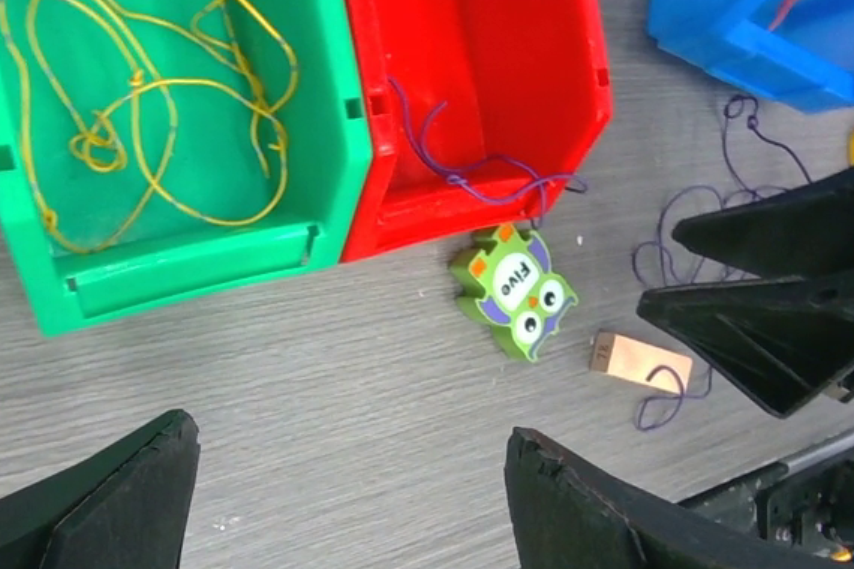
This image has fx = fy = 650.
**Is the left half of the image free of the part of the green box seen at (x=182, y=258)?**
no

**Which side, right or left, should the arm veer to avoid clipping the green box seen at (x=182, y=258)?**
right

